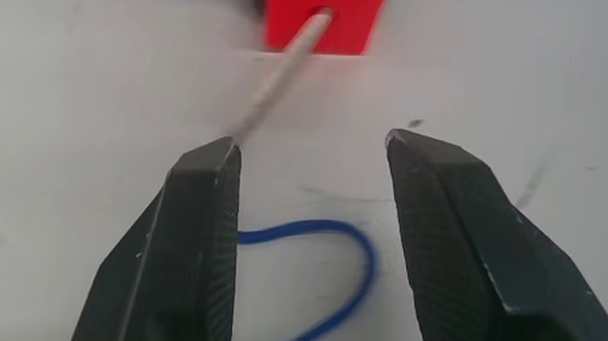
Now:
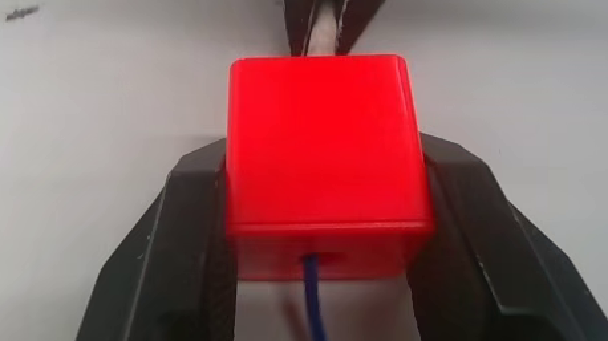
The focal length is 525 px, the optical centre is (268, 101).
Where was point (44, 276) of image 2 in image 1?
[147, 48]
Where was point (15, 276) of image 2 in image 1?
[129, 47]
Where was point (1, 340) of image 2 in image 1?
[123, 77]
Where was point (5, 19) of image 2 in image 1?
out of view
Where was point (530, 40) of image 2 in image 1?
out of view
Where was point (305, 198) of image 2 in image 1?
out of view
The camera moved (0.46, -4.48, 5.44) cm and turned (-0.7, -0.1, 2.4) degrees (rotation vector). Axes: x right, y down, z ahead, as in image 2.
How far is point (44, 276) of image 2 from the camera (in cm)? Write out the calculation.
Match in image 1: (147, 48)
Lens distortion: small
Without the rotation = (147, 48) rotated by (0.7, 0.1, -2.4) degrees = (146, 47)
Disparity in y = 47 − 276 = -229 px
Pixels from centre = 47 − 101 = -54 px
Depth = (focal length × move down − pixels from centre × move ahead) ÷ disparity = (525 × (-4.48) − (-54) × 5.44) ÷ (-229) = (-2352 − (-293.76)) ÷ (-229) = -2058.24 ÷ (-229) = 9.0 cm
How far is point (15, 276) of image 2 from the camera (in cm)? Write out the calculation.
Match in image 1: (129, 47)
Lens distortion: small
Without the rotation = (129, 47) rotated by (0.7, 0.1, -2.4) degrees = (128, 46)
Disparity in y = 46 − 276 = -230 px
Pixels from centre = 46 − 101 = -55 px
Depth = (focal length × move down − pixels from centre × move ahead) ÷ disparity = (525 × (-4.48) − (-55) × 5.44) ÷ (-230) = (-2352 − (-299.2)) ÷ (-230) = -2052.8 ÷ (-230) = 8.9 cm
